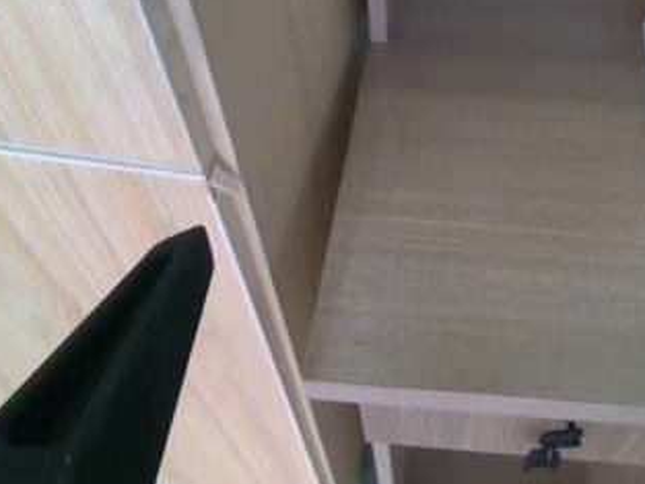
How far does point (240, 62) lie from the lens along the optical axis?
1.174 ft

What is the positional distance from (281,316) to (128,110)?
8.04 inches

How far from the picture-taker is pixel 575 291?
42.2 centimetres

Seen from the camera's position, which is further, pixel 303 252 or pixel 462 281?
pixel 303 252

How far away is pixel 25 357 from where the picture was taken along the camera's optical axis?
25.52 inches

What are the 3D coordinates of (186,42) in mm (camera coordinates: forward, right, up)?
(312, -59, 88)

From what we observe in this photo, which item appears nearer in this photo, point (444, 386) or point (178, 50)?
point (178, 50)

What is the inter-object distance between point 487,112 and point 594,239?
5.51 inches

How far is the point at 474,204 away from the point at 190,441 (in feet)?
1.463

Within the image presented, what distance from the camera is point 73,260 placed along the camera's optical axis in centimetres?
46.9

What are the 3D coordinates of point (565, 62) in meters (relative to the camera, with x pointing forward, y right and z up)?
(0.554, 0.204, 0.150)

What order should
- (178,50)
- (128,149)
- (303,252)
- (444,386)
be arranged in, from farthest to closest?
(303,252) > (444,386) > (128,149) > (178,50)

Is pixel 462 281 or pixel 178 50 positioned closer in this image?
pixel 178 50

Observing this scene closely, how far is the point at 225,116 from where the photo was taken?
0.348 metres

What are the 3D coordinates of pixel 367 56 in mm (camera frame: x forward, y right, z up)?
(576, 40, 155)

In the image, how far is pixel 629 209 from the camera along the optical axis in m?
0.457

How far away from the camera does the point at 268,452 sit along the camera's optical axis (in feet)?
2.365

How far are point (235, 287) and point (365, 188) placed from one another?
11.7cm

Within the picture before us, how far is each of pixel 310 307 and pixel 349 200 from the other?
4.34 inches

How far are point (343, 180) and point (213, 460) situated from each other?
0.444 metres

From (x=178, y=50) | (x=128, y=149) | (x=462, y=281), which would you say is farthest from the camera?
(x=462, y=281)

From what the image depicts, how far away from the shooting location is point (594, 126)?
507mm

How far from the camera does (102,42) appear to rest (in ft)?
0.996
